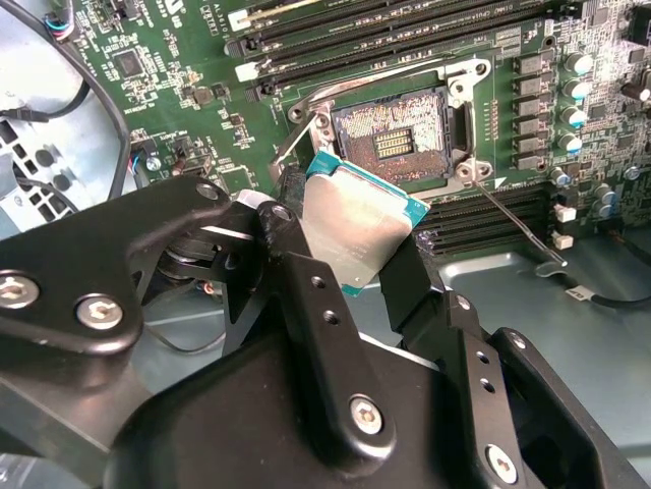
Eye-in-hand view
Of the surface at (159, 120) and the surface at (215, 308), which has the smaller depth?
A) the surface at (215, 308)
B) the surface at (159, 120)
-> B
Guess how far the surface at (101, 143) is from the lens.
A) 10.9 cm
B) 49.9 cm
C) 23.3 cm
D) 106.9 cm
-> C
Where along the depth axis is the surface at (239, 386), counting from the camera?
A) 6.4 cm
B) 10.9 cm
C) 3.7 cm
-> A
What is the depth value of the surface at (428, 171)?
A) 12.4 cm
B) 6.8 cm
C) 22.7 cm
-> C
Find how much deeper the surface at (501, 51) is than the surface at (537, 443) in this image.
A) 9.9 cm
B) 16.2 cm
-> A
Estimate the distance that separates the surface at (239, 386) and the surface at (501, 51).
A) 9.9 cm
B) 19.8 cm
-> B
